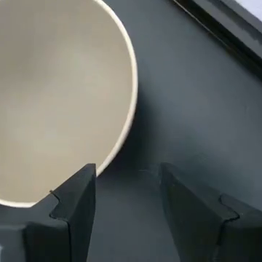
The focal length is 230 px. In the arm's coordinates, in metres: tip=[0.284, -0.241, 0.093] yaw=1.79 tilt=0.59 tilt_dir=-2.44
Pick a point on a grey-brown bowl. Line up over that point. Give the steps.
Grey-brown bowl: pixel (37, 102)
Spot straight below the gripper: (148, 169)
Offset right in the image ≈ -0.101 m
Offset up in the image ≈ 0.062 m
Image right, in the arm's axes = (cos(yaw), sin(yaw)) = (cos(1.79), sin(1.79)) = (-0.217, 0.976)
Image up, in the arm's axes = (-sin(yaw), cos(yaw)) = (-0.976, -0.217)
Move = offset right · image right + offset up · image up = -0.101 · (-0.217, 0.976) + 0.062 · (-0.976, -0.217) = (-0.039, -0.112) m
Target = tip + move = (0.284, -0.241) + (-0.039, -0.112) = (0.245, -0.353) m
Distance to move = √((-0.039)² + (-0.112)²) = 0.119 m
Lined up to begin with (within 0.02 m)? 0.119 ≥ 0.02, so no
